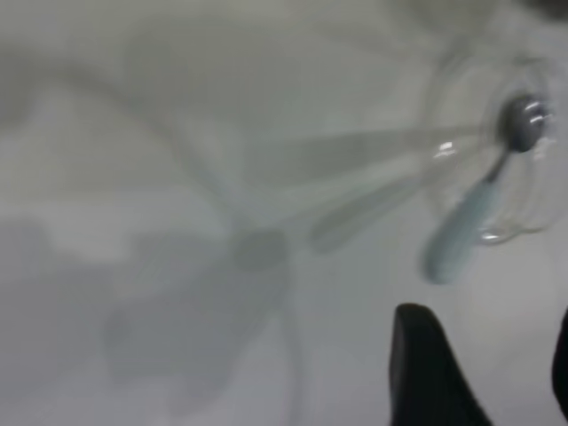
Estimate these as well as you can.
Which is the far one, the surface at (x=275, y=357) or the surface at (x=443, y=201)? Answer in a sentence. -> Of the surface at (x=275, y=357) and the surface at (x=443, y=201), the more distant from the viewpoint is the surface at (x=443, y=201).
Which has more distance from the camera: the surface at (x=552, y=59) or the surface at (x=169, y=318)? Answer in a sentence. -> Of the surface at (x=169, y=318) and the surface at (x=552, y=59), the camera is farther from the surface at (x=552, y=59).
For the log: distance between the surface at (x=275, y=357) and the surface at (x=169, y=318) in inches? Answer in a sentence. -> A straight line from the surface at (x=275, y=357) to the surface at (x=169, y=318) would be 1.8 inches long.
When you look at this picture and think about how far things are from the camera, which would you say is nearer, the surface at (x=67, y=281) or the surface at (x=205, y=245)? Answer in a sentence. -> For the surface at (x=67, y=281) versus the surface at (x=205, y=245), closer to the camera is the surface at (x=67, y=281).
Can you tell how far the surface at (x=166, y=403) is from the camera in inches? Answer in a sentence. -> The surface at (x=166, y=403) sits 6.9 inches from the camera.
